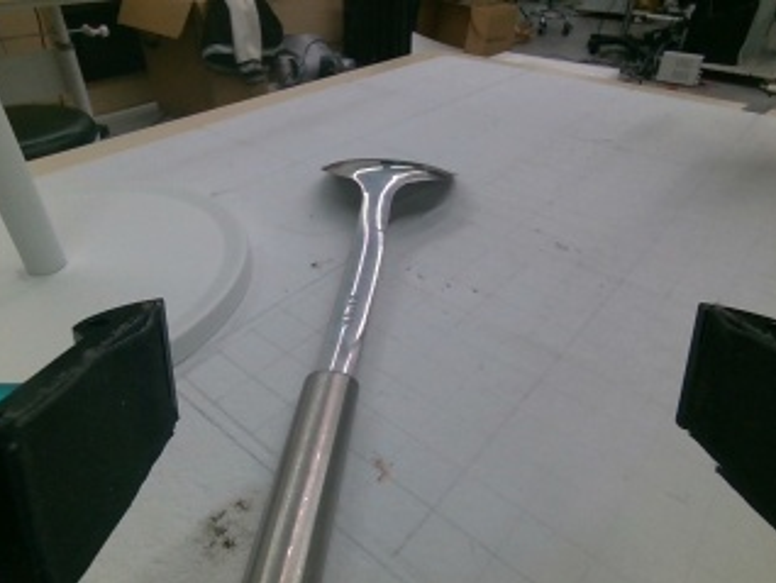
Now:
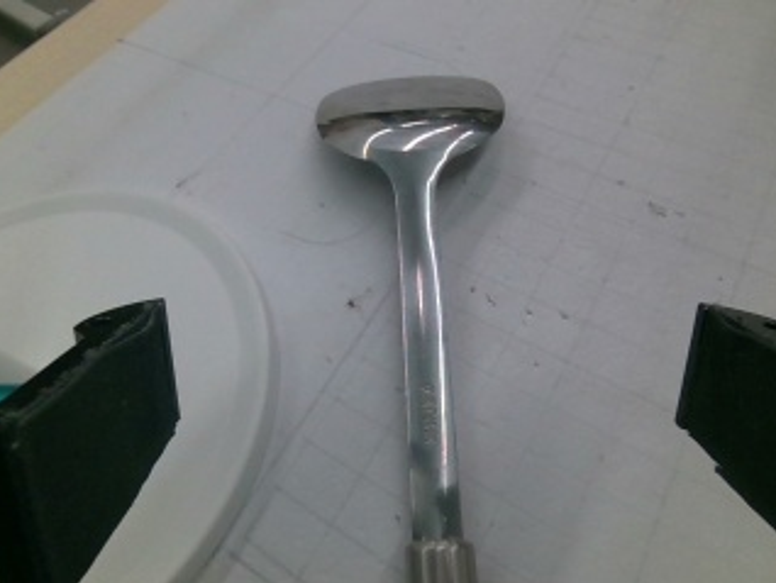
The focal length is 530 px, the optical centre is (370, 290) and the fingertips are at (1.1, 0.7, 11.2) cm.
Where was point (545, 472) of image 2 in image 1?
[433, 369]
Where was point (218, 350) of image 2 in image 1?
[204, 266]
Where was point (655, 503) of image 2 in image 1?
[517, 397]
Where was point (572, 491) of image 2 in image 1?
[452, 382]
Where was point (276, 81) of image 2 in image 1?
[301, 156]
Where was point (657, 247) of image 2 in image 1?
[557, 265]
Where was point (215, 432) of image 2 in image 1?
[184, 304]
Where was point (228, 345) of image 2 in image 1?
[213, 265]
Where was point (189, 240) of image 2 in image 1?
[208, 214]
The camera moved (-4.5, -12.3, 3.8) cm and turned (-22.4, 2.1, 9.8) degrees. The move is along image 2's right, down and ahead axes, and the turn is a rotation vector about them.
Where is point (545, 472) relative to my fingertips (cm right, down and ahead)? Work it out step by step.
In image 1: (433, 369)
Lens distortion: small
Without the rotation = (433, 369) rotated by (22.4, -2.1, -9.8) degrees = (409, 149)
Shift in y = 149 - 472 = -323 px
Pixels from centre = 149 - 290 = -141 px
Depth = (focal length · move down - pixels from centre · move ahead) / shift = (530 · (-12.3) - (-141) · 3.8) / (-323) = (-6519 - (-535.8)) / (-323) = -5983.2 / (-323) = 18.5 cm
Right of the camera = (x - centre x) · depth / focal length = (545 - 370) · 18.5 / 530 = 6.1 cm
Down from the camera = (y - centre y) · depth / focal length = (472 - 290) · 18.5 / 530 = 6.4 cm
Offset = (right, down, depth) - fingertips = (6.1, 6.4, 18.5) - (1.1, 0.7, 11.2) = (5.0, 5.7, 7.3) cm
If I closed now, would that point be between the fingertips? no
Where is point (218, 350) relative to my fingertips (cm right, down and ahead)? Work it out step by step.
In image 1: (204, 266)
Lens distortion: small
Without the rotation = (204, 266) rotated by (22.4, -2.1, -9.8) degrees = (145, 78)
Shift in y = 78 - 350 = -272 px
Pixels from centre = 78 - 290 = -212 px
Depth = (focal length · move down - pixels from centre · move ahead) / shift = (530 · (-12.3) - (-212) · 3.8) / (-272) = (-6519 - (-805.6)) / (-272) = -5713.4 / (-272) = 21.0 cm
Right of the camera = (x - centre x) · depth / focal length = (218 - 370) · 21.0 / 530 = -6.0 cm
Down from the camera = (y - centre y) · depth / focal length = (350 - 290) · 21.0 / 530 = 2.4 cm
Offset = (right, down, depth) - fingertips = (-6.0, 2.4, 21.0) - (1.1, 0.7, 11.2) = (-7.1, 1.7, 9.8) cm
If I closed now, would that point be between the fingertips? no
